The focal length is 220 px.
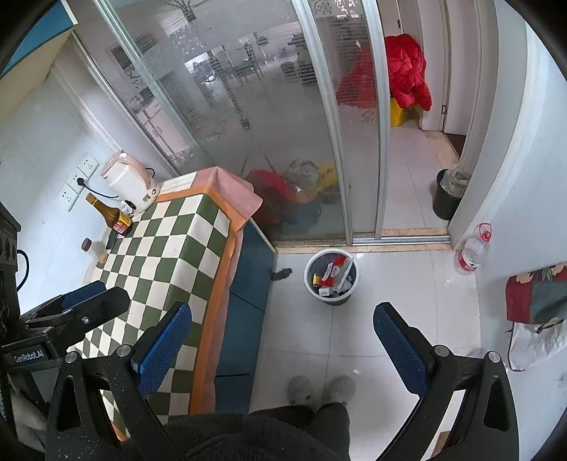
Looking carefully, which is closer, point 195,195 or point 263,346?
point 195,195

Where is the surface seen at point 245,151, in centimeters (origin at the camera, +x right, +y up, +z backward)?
(-14.4, 34.3, -79.8)

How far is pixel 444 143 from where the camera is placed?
162.5 centimetres

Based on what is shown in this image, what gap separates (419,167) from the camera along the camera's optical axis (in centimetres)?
152.2

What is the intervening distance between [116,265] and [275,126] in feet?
2.518

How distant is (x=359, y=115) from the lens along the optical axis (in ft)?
2.035

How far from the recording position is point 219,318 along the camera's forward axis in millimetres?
632

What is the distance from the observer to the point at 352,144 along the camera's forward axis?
73.0 centimetres

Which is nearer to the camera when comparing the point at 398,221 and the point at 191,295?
the point at 191,295

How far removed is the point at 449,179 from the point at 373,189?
0.660 m

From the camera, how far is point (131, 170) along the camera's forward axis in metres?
0.617

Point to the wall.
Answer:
(520,218)

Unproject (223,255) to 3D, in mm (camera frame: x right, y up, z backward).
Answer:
(-192, -51, -702)

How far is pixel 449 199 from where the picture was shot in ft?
3.435

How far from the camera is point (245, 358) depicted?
2.872 feet

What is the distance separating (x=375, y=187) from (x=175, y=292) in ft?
2.901

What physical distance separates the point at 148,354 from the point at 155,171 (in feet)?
3.359

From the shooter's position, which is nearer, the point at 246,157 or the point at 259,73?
the point at 259,73
